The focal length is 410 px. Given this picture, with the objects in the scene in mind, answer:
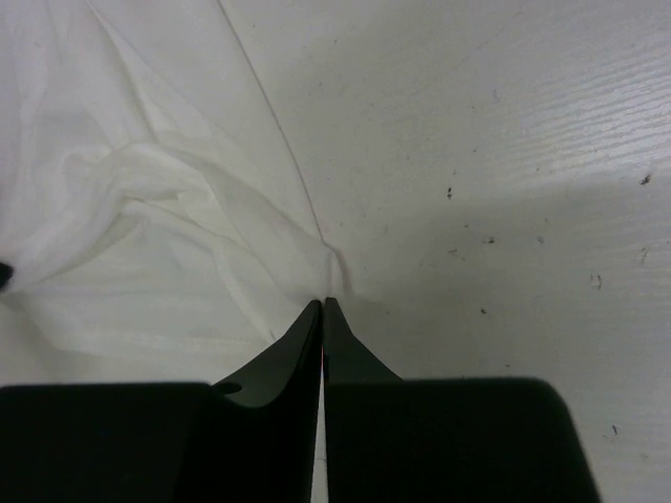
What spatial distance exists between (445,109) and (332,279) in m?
0.074

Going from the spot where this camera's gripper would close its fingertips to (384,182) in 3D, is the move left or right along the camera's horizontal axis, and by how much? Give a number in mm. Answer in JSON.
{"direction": "right", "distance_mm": 22}

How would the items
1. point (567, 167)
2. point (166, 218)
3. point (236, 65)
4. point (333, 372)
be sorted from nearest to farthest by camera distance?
point (333, 372), point (567, 167), point (236, 65), point (166, 218)

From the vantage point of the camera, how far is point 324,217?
162mm

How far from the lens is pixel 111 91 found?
223mm

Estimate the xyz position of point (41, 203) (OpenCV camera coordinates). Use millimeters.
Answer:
(-198, -35, 273)

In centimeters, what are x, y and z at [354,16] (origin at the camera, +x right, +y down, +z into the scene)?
(0.6, -8.5, 14.5)

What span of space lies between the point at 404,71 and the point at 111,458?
0.138 meters

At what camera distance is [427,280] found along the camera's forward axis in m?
0.143

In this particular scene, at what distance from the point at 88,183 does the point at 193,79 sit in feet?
0.332

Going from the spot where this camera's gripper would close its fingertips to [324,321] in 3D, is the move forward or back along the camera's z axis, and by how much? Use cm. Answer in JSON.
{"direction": "back", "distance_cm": 2.6}

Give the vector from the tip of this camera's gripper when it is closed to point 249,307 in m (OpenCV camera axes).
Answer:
(-0.035, 0.004, 0.038)

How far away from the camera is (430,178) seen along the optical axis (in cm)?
13.8

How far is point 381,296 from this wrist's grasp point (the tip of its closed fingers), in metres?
0.022

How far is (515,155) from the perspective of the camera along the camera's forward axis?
0.124m

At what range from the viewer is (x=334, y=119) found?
15.4 centimetres

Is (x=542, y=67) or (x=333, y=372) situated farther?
(x=542, y=67)

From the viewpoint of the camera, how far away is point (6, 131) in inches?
11.51

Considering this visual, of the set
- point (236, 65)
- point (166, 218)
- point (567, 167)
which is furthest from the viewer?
point (166, 218)

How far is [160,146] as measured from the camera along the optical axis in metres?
0.205

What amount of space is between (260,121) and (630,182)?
0.133m

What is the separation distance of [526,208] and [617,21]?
0.173ft

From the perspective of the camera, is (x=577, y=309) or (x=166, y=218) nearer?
(x=577, y=309)

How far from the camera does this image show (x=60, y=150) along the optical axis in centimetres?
25.6

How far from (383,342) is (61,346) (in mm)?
257

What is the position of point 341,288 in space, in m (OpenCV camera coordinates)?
(0.002, 0.013, 0.162)

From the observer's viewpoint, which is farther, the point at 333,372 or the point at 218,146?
the point at 218,146
